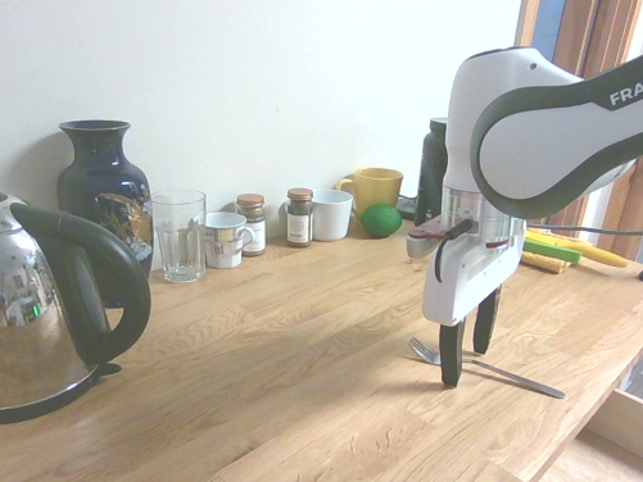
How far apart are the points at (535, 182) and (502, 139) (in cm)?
4.1
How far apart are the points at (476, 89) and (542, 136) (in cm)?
13.5
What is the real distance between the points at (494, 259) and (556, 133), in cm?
22.3
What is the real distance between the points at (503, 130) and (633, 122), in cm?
8.3
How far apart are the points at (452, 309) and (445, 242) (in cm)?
6.6
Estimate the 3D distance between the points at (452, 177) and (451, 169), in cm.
0.9
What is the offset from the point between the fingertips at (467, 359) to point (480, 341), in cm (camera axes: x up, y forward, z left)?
1.9, 2.7, -2.4
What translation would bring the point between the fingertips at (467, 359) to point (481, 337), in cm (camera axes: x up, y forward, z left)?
2.4, 2.4, -2.4
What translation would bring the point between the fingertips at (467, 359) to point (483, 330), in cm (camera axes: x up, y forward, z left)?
3.4, 1.9, -2.5
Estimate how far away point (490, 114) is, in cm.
38.7
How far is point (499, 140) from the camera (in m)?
0.38
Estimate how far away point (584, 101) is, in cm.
34.1
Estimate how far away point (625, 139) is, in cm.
33.2
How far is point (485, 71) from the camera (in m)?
0.46
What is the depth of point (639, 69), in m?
0.32
